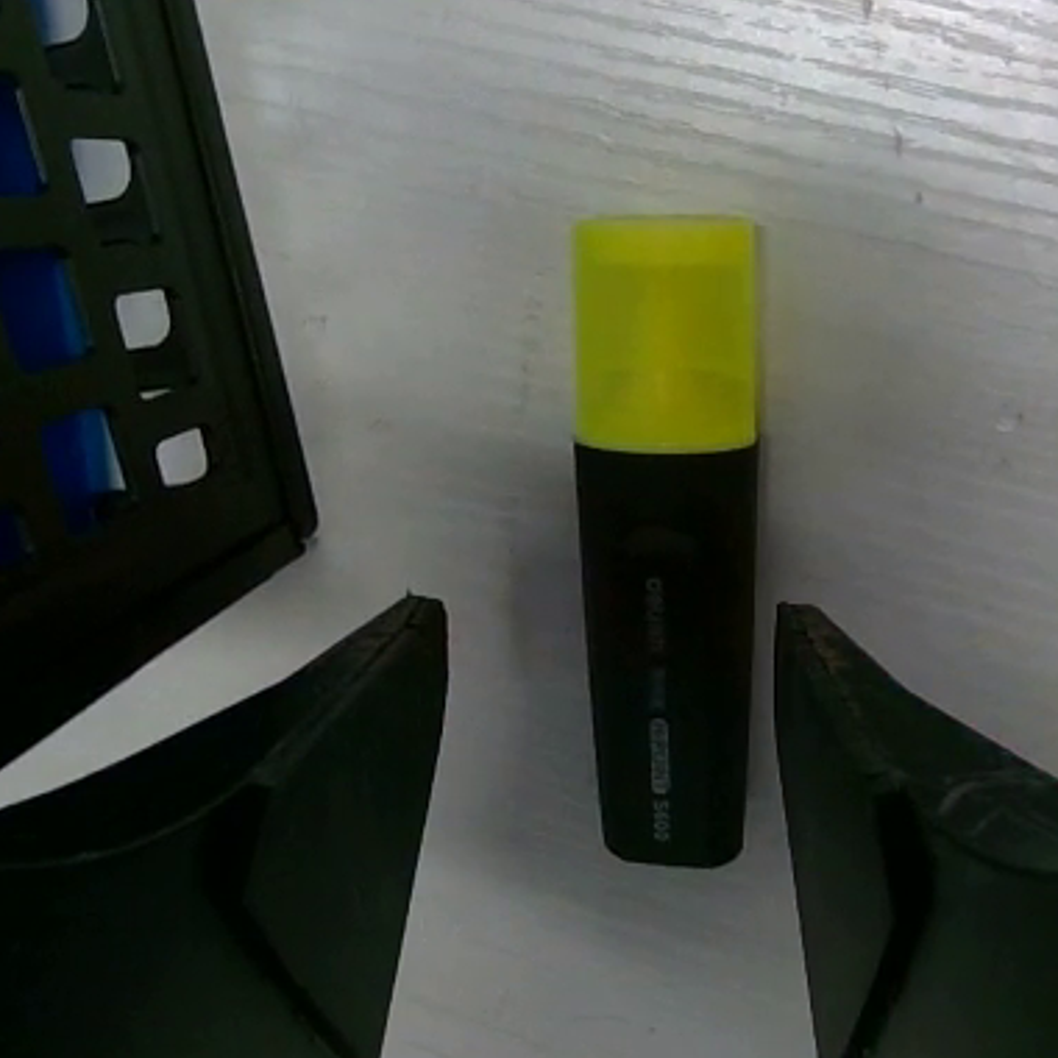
Side to side, the width of the yellow highlighter is about 2.6 cm.
The camera is separated from the yellow highlighter by 16.2 cm.
The black rack has a depth from the camera of 17.1 cm.
The yellow highlighter seen at column 666, row 577 and the black rack seen at column 235, row 271 sit about 8.3 cm from each other.
